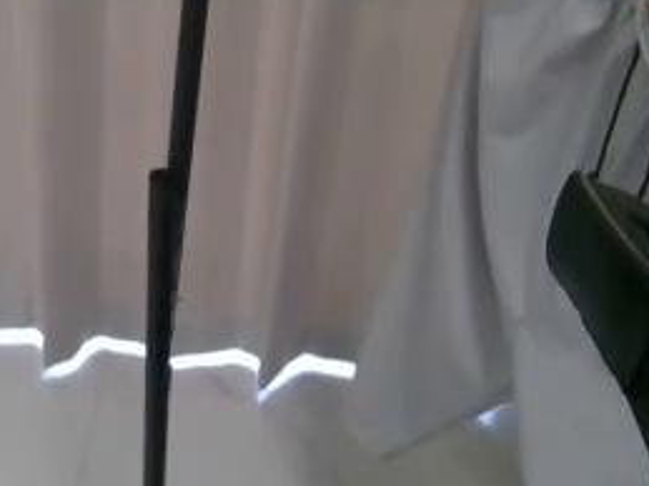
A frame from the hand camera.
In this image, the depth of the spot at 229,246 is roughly 153.1 centimetres.
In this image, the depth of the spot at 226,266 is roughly 155.5 centimetres.
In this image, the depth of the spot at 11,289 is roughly 153.0 centimetres.
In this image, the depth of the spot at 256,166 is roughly 144.8 centimetres.
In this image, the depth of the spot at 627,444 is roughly 80.2 centimetres.
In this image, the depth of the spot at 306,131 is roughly 139.4 centimetres.
